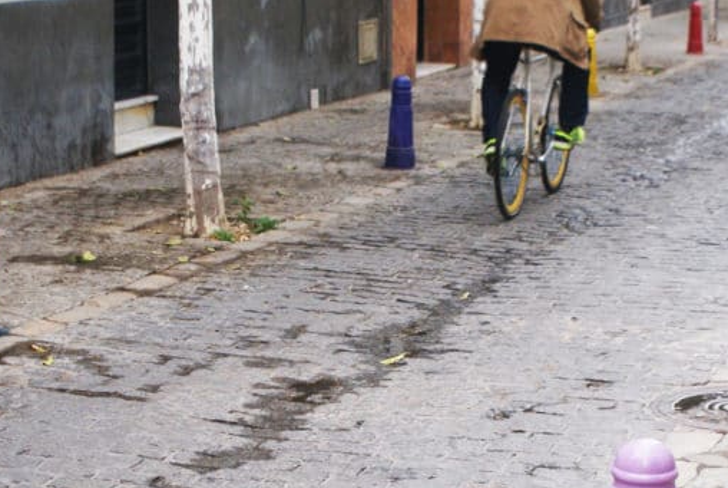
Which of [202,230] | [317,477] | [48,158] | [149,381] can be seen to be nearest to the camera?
[317,477]

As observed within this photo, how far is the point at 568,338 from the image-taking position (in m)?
8.30

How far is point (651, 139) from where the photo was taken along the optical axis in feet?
51.5

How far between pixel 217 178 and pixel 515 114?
6.51 feet

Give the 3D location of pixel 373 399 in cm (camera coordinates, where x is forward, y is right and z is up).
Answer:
(723, 4, -65)

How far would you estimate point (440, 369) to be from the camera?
25.4 ft

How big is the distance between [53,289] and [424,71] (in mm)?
12295

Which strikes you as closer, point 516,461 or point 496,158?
point 516,461

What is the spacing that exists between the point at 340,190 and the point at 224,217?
1.97 m

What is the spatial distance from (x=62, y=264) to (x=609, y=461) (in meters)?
4.32

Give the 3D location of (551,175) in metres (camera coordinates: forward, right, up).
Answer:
(12.28, 1.32, 0.48)

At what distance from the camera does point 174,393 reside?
7.28 metres

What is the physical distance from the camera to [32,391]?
7268mm

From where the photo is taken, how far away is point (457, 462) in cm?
636

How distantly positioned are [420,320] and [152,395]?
1846 mm

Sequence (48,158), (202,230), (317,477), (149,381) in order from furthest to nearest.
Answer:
1. (48,158)
2. (202,230)
3. (149,381)
4. (317,477)

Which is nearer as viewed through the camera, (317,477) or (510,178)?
(317,477)

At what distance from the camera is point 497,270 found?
32.4 ft

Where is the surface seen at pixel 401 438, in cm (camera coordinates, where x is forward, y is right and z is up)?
(668, 15, -75)

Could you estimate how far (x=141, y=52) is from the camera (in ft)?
48.8

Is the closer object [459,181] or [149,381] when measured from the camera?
[149,381]

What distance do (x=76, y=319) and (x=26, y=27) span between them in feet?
14.1

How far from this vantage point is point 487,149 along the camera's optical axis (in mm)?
11039
